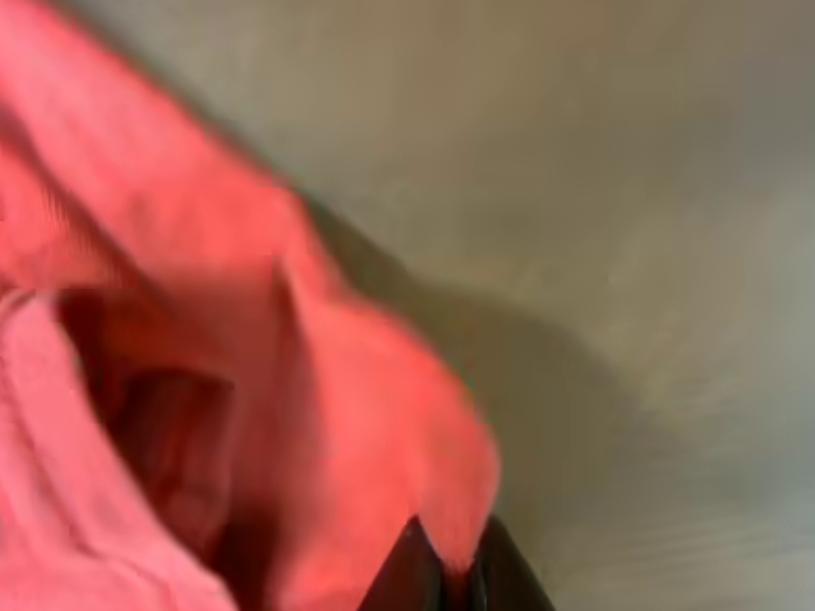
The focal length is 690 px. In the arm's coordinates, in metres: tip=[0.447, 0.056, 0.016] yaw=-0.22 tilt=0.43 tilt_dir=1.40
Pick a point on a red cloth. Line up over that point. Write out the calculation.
Red cloth: pixel (140, 435)
Going straight down, the gripper lands at: (469, 497)
Error right in the picture: about -0.053 m
Error up in the picture: about 0.012 m
Picture right, in the arm's axes = (cos(yaw), sin(yaw)) = (cos(-0.22), sin(-0.22)) = (0.976, -0.218)
Picture up, in the arm's axes = (-sin(yaw), cos(yaw)) = (0.218, 0.976)
Move = error right * picture right + error up * picture up = -0.053 * (0.976, -0.218) + 0.012 * (0.218, 0.976) = (-0.049, 0.023) m
New position = tip + move = (0.447, 0.056) + (-0.049, 0.023) = (0.398, 0.079) m
Distance to move = sqrt((-0.049)^2 + 0.023^2) = 0.054 m
Lined up before the move (within 0.02 m)? 0.054 >= 0.02, so no
